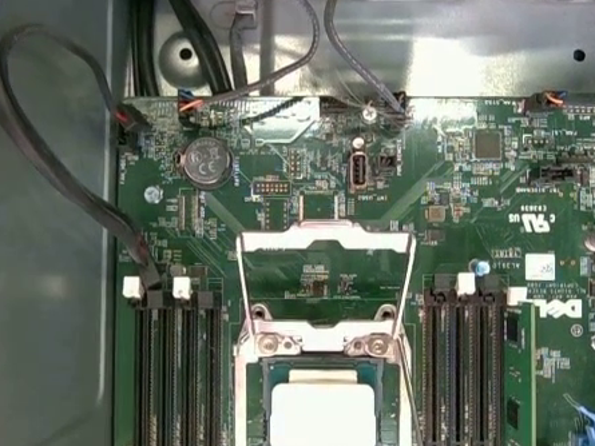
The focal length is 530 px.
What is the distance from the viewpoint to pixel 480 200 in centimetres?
23.0

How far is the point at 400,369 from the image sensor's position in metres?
0.222

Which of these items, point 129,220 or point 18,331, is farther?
point 129,220

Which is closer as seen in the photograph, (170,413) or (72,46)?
(72,46)

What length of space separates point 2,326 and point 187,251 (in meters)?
0.090

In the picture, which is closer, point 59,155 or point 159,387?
point 59,155

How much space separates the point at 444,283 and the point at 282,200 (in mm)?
77

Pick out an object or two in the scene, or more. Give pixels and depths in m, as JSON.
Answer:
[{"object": "chip", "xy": [328, 417], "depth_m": 0.214}, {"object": "open cover", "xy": [328, 237], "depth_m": 0.179}]

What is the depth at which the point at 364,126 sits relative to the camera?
23.4 cm

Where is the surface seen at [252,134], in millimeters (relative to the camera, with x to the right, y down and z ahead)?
(-20, -39, 236)

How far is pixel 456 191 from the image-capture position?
0.231 m

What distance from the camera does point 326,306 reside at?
0.228 meters

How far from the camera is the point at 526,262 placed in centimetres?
22.7

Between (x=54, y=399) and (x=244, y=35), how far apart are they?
17.9cm

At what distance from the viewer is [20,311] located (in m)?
0.161

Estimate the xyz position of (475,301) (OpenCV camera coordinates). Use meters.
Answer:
(0.074, 0.033, 0.218)

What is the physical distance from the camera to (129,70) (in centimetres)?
25.3

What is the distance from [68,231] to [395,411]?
0.150 m
